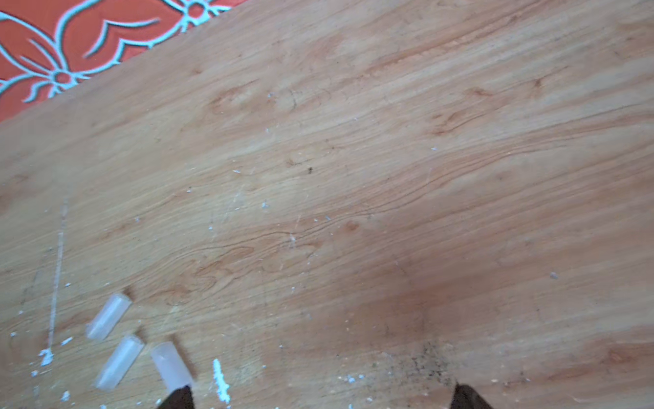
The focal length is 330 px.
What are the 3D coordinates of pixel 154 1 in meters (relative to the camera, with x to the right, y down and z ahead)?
(-0.231, -0.253, 0.444)

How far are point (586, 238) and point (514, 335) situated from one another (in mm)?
70

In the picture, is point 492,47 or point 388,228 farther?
point 492,47

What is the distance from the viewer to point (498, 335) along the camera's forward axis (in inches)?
7.28

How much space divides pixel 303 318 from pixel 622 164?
8.76 inches

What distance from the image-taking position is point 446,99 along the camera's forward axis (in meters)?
0.269

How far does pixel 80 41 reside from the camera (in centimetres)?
46.4

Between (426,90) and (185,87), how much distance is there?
10.75 inches

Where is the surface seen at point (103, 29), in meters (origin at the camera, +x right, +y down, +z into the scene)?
(-0.310, -0.227, 0.458)

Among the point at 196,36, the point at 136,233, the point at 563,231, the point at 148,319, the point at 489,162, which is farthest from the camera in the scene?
the point at 196,36

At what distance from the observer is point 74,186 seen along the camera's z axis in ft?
1.207

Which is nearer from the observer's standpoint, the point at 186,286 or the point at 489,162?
the point at 489,162

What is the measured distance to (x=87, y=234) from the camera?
326 millimetres

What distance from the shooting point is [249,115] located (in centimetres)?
33.2

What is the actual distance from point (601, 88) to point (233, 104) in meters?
0.312

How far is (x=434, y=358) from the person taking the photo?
0.189 meters

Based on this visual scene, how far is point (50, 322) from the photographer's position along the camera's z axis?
0.289m
